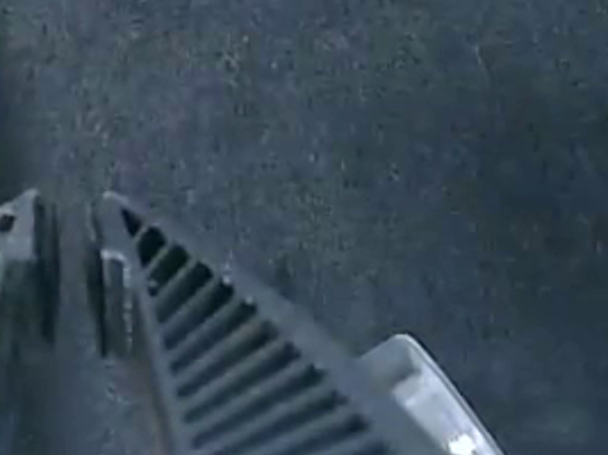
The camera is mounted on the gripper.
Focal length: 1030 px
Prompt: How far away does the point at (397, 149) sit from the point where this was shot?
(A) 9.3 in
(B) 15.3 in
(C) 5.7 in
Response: A

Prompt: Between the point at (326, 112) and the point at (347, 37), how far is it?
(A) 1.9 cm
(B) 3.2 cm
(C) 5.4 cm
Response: A

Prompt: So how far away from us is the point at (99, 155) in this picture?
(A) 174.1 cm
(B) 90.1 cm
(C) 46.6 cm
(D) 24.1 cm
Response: D

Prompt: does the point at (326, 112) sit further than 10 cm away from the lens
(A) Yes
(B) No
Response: A

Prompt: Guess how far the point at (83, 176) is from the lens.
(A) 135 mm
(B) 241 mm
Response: B

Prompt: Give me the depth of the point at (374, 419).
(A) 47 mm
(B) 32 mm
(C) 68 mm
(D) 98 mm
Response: D

